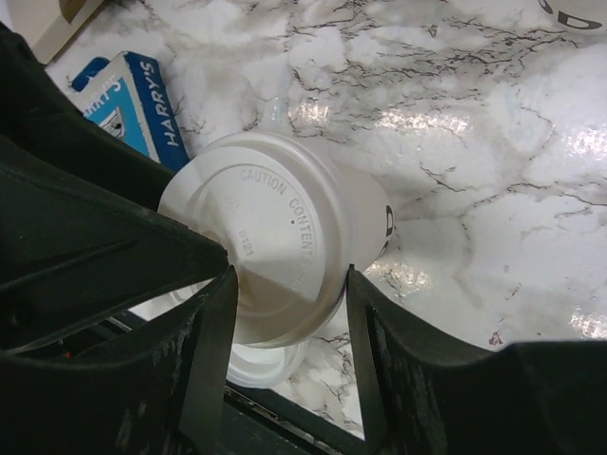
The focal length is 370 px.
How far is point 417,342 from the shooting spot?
77 millimetres

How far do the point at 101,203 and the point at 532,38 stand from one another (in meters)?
0.217

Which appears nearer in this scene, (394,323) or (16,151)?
(394,323)

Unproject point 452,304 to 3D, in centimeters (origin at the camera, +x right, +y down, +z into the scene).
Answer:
(9.1, 4.7, 22.6)

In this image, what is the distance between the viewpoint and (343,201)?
5.42 inches

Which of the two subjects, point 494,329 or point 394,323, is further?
point 494,329

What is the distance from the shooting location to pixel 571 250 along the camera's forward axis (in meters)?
0.193

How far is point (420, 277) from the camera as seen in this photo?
234mm

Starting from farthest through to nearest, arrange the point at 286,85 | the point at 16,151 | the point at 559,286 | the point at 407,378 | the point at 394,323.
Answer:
1. the point at 286,85
2. the point at 559,286
3. the point at 16,151
4. the point at 394,323
5. the point at 407,378

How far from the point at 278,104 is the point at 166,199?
5.49 inches

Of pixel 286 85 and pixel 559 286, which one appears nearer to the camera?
pixel 559 286

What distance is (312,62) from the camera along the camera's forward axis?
0.829 ft

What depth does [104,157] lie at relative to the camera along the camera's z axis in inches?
6.88

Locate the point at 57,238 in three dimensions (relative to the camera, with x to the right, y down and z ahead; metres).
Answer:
(-0.082, 0.004, 0.124)

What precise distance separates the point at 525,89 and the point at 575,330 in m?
0.131

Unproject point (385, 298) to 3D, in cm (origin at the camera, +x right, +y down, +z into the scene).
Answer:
(2.4, 2.1, 11.0)

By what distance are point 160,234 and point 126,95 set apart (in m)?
0.221

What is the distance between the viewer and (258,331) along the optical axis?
0.146 metres

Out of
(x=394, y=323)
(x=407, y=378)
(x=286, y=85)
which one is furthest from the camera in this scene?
(x=286, y=85)

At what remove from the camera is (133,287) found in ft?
0.453

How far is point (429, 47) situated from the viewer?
0.216m

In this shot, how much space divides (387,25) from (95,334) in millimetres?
414

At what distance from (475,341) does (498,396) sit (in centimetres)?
20.7
